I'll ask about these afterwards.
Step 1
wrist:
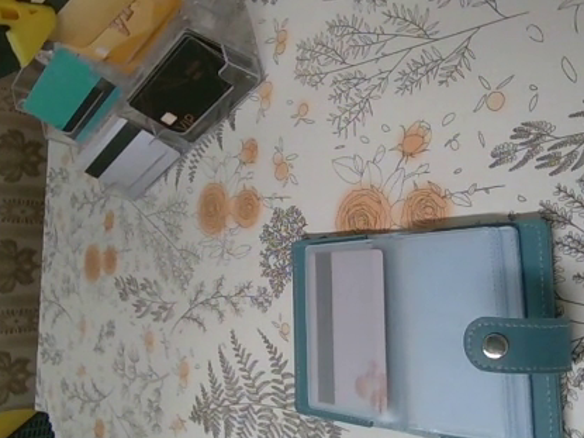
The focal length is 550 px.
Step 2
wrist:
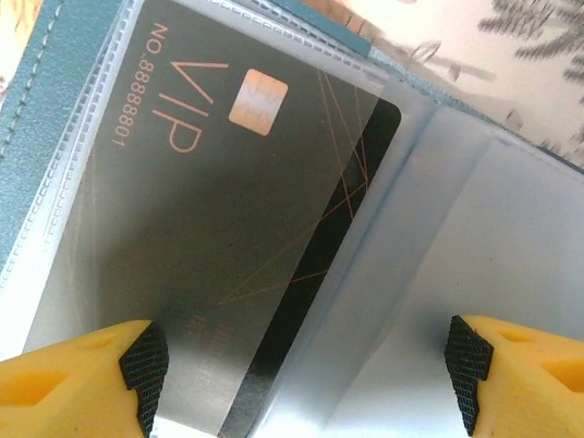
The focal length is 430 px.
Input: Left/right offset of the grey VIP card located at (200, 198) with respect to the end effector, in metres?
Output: 0.021 to the left
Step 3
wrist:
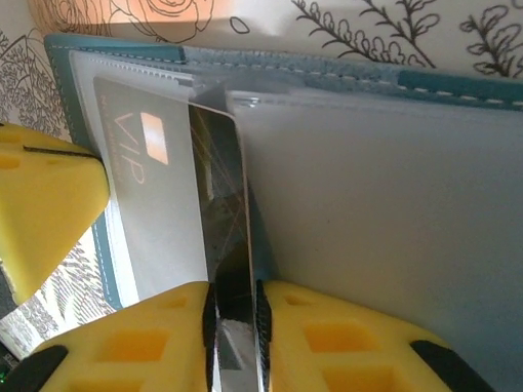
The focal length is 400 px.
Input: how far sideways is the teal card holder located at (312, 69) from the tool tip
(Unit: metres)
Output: 0.012 to the right
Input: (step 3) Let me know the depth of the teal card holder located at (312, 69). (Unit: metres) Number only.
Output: 0.068
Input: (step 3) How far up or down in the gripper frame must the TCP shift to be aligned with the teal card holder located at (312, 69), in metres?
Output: 0.055 up
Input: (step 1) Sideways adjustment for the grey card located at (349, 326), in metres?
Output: 0.018 to the right
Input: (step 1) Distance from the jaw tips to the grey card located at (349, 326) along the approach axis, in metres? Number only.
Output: 0.180
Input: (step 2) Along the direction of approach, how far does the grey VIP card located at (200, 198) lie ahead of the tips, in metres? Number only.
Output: 0.005
